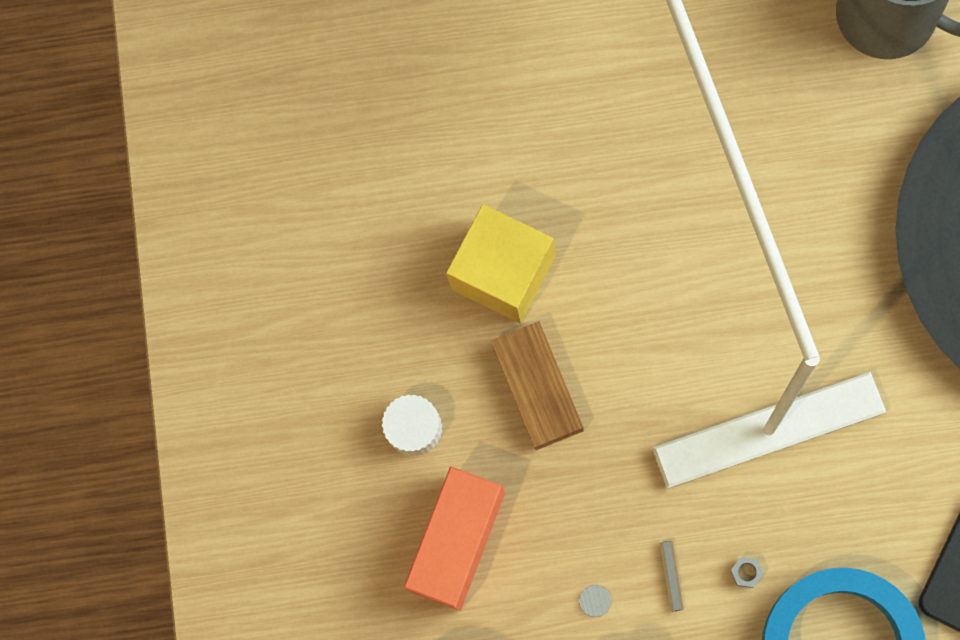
Q: How far back from the lens is the cap at (412, 425) (feet)? Say it as you would aloud.
A: Four feet
Q: Say the depth of the point at (436, 426). In feet, please. Say it as you would aloud.
A: Four feet
Q: Give the depth of the point at (949, 585) relative to the camera. In feet, please. Say it as you would aloud.
A: Four feet
Q: depth from camera for the nut at (751, 563)
In feet, please. Say it as you would aloud.
A: Four feet
Q: I want to know how far the block at (455, 538) is from the camera. In feet, please. Say it as you would aloud.
A: Four feet
Q: How far is the point at (113, 466) from me, looking through this camera (feet)? Say it as you would aloud.
A: Seven feet
Q: So how far away from us is the point at (674, 363) in this picture (feet)? Say it as you would aloud.
A: Four feet
